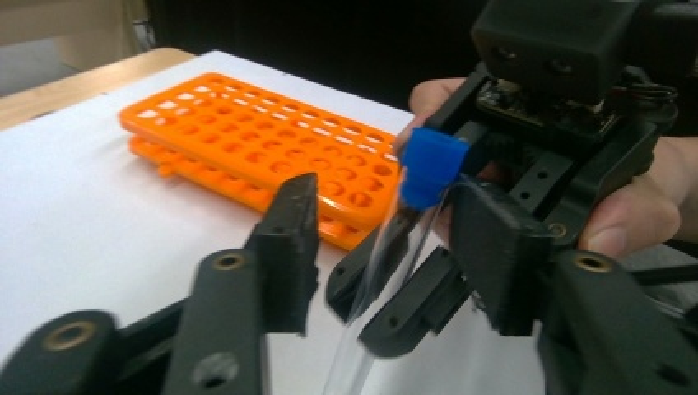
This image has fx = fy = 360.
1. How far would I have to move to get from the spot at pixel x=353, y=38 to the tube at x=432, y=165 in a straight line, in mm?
About 1065 millimetres, straight-line.
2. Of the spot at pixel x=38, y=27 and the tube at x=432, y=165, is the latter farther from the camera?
nope
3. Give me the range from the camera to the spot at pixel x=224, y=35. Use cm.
128.2 centimetres or so.
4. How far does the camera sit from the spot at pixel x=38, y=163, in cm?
30.8 centimetres or so.
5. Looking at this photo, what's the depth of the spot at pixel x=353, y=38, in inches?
I'd estimate 41.6 inches.
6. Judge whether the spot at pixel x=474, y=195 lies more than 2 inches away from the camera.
yep
